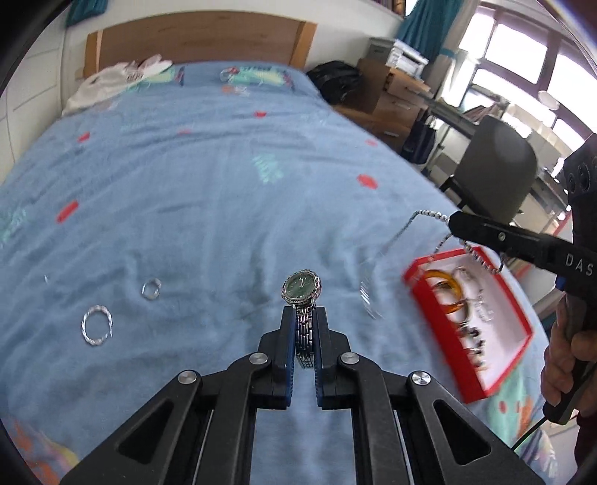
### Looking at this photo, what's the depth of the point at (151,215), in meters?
0.244

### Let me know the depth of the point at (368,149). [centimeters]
59.3

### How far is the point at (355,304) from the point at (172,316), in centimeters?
18.4

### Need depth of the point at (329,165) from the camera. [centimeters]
44.5

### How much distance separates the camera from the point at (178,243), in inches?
9.0

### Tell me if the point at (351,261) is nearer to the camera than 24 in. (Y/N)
Y

